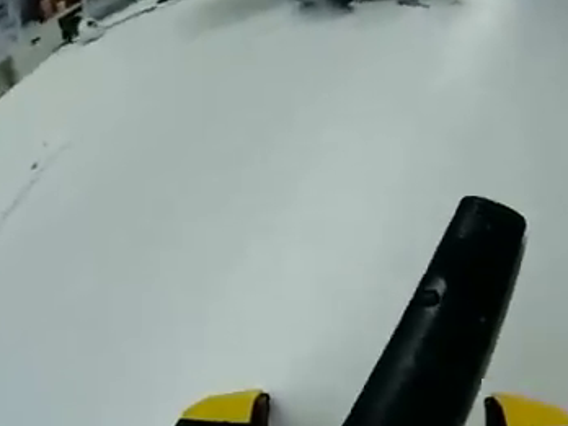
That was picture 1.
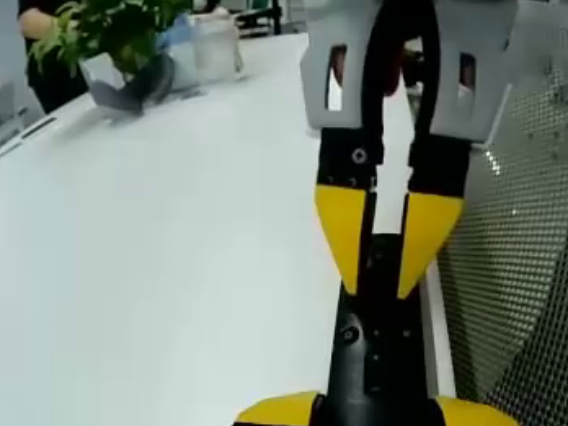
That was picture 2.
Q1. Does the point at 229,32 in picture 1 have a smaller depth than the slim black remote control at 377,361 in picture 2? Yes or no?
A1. no

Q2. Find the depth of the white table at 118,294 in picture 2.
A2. 199 mm

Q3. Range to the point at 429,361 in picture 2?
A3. 127 mm

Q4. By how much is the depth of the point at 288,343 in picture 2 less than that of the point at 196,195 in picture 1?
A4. 58 mm

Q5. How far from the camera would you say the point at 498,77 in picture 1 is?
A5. 258 mm

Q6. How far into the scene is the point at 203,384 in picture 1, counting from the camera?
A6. 136 mm

